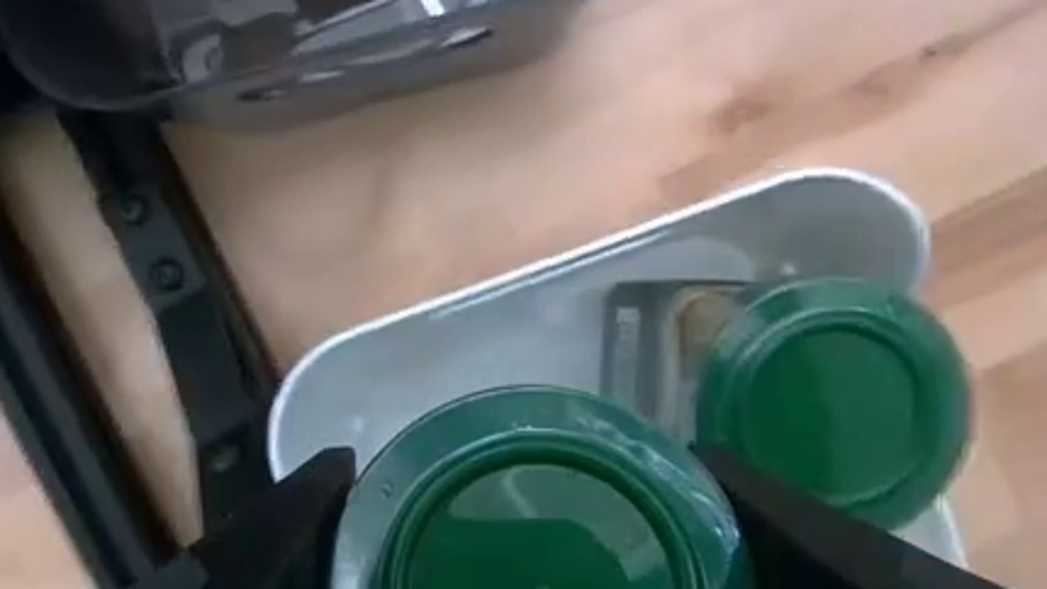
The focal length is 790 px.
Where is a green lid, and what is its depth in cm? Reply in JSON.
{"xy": [831, 383], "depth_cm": 12.8}
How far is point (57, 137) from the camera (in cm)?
24.4
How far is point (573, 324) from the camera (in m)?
0.212
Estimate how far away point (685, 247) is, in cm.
20.7
